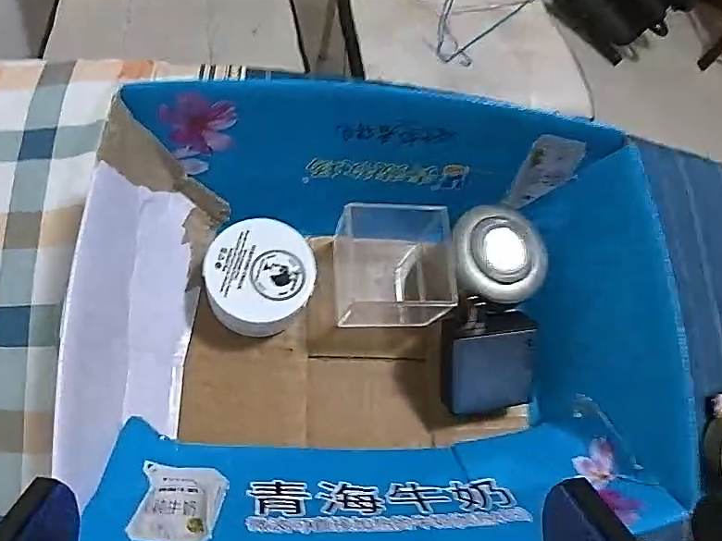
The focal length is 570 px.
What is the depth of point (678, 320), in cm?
28.8
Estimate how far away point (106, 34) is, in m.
0.81
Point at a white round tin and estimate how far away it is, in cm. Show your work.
Location: (260, 275)
Endpoints: (216, 317), (297, 232)
Apparent span = sqrt((297 - 216)^2 + (317 - 232)^2) = 117 px
Physical span: about 7.2 cm
Distance = focal length * physical span / apparent span = 570 * 7.2 / 117 = 35.1 cm
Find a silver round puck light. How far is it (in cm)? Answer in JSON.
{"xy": [501, 253], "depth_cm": 34.3}
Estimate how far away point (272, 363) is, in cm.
36.8
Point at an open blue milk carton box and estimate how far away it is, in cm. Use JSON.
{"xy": [369, 510], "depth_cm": 28.6}
